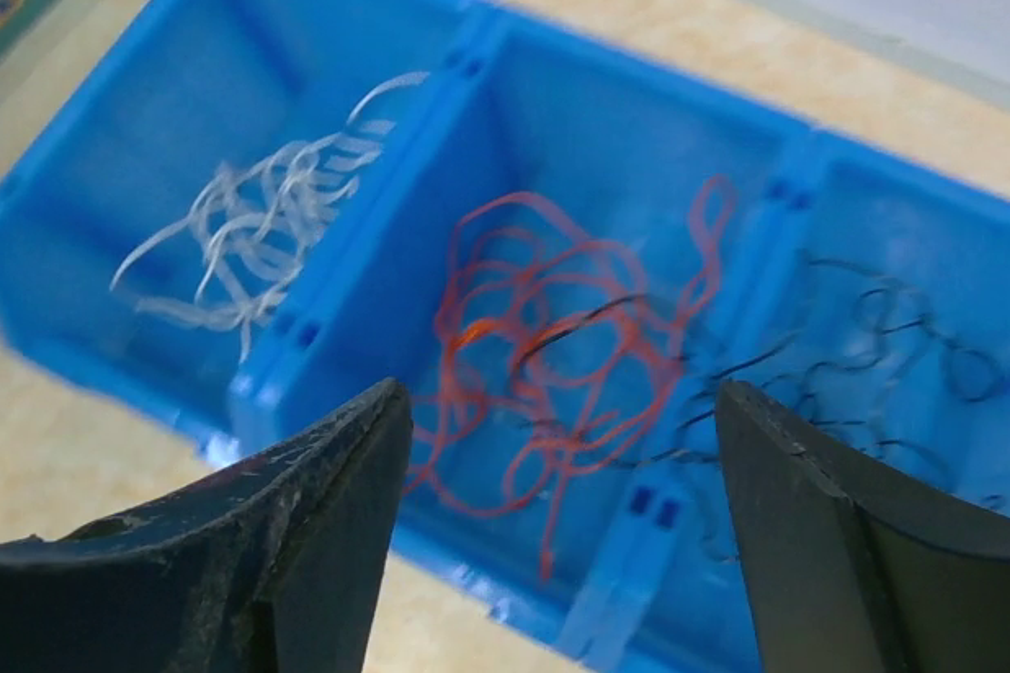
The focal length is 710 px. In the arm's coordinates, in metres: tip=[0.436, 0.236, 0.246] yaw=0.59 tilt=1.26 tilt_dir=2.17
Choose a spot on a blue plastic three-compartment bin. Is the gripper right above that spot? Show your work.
Blue plastic three-compartment bin: pixel (899, 278)
Where the gripper would land: (581, 504)
Gap right in the image ≈ 0.160 m
Gap up in the image ≈ 0.104 m
Image right, in the arm's axes = (cos(yaw), sin(yaw)) = (cos(0.59), sin(0.59)) = (0.831, 0.556)
Image up, in the arm's axes = (-sin(yaw), cos(yaw)) = (-0.556, 0.831)
Move = gap right × image right + gap up × image up = 0.160 × (0.831, 0.556) + 0.104 × (-0.556, 0.831) = (0.075, 0.175) m
New position = tip + move = (0.436, 0.236) + (0.075, 0.175) = (0.511, 0.411) m
Distance to move = √(0.075² + 0.175²) = 0.190 m
Lined up (within 0.02 m)? 0.190 ≥ 0.02, so no
